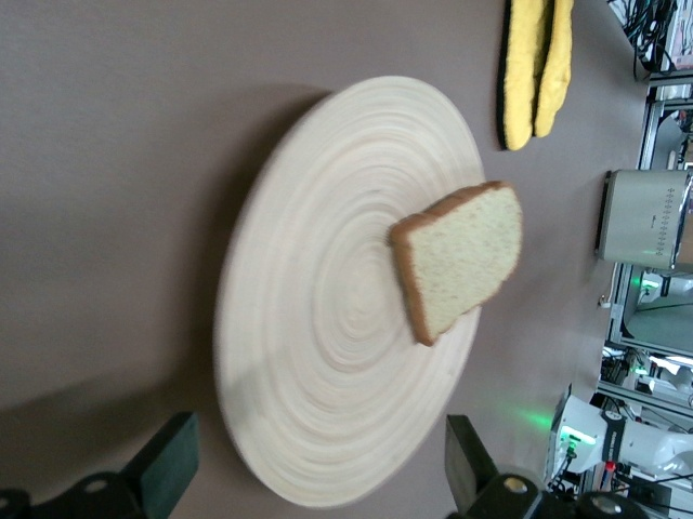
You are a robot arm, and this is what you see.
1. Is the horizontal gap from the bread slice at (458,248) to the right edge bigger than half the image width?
no
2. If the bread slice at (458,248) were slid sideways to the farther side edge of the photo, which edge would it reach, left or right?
left
